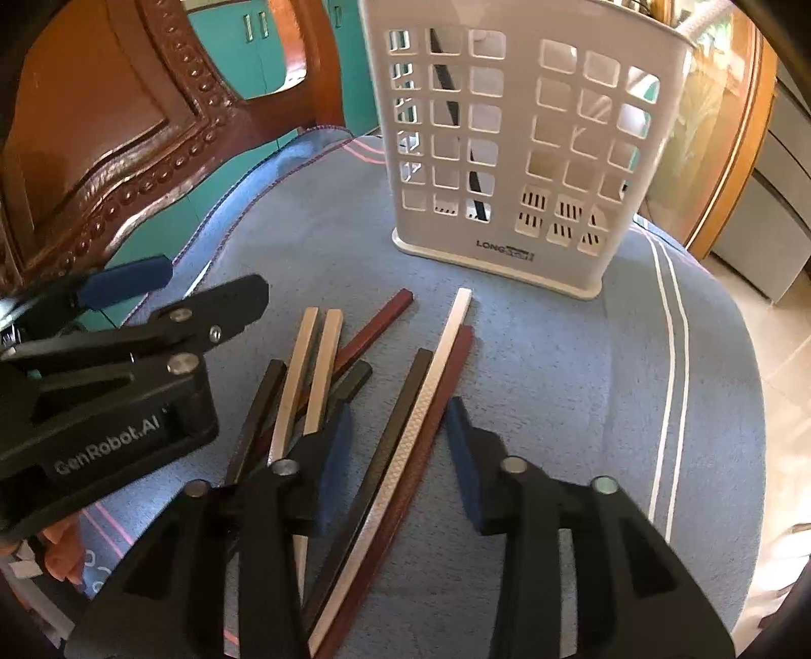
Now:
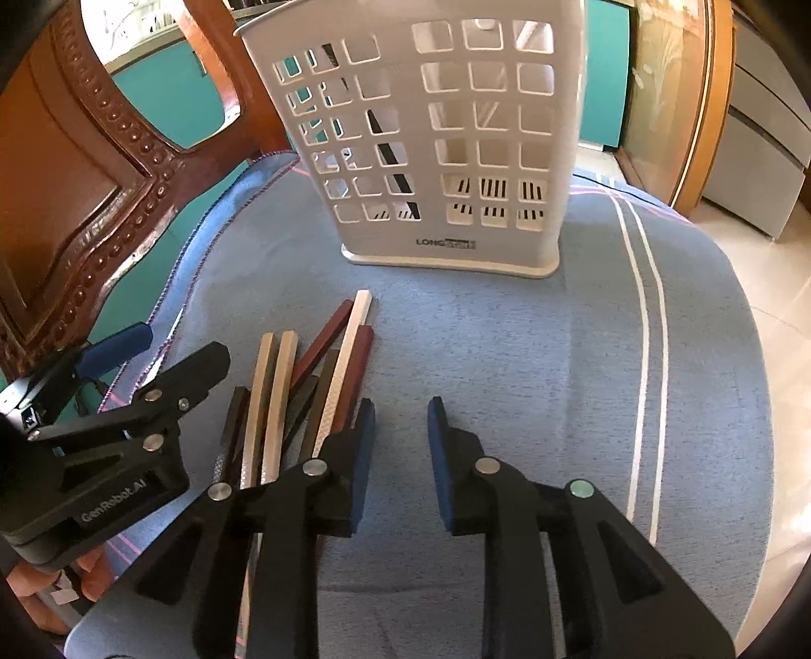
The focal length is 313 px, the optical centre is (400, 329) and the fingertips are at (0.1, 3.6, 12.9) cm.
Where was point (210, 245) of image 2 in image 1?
[248, 205]
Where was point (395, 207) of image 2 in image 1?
[465, 204]
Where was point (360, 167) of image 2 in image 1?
[443, 157]
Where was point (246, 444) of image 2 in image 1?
[278, 423]
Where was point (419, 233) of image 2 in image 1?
[482, 235]
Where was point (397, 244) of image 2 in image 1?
[456, 241]
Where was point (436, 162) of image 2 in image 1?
[523, 171]
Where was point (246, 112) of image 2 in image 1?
[312, 78]
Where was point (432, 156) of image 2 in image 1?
[521, 164]
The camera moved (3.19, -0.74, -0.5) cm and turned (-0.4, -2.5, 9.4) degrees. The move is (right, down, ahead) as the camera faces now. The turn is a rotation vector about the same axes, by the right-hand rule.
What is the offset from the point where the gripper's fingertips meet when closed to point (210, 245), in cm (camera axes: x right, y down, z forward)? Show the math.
In image 1: (248, 205)
Lens distortion: too large to triangulate
Estimated depth ~ 20.0 cm
Right of the camera ~ -14.5 cm
Down from the camera ~ -6.4 cm
From the fingertips = (right, down, depth) - fingertips = (-14.5, -6.4, 20.0) - (0.1, 3.6, 12.9) = (-14.6, -10.0, 7.1) cm
Between the fingers? no
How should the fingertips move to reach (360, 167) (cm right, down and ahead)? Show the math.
In image 1: (443, 157)
Lens distortion: too large to triangulate
Estimated depth ~ 13.3 cm
Right of the camera ~ -1.9 cm
Down from the camera ~ -7.7 cm
From the fingertips = (right, down, depth) - fingertips = (-1.9, -7.7, 13.3) - (0.1, 3.6, 12.9) = (-2.0, -11.3, 0.4) cm
Between the fingers? no
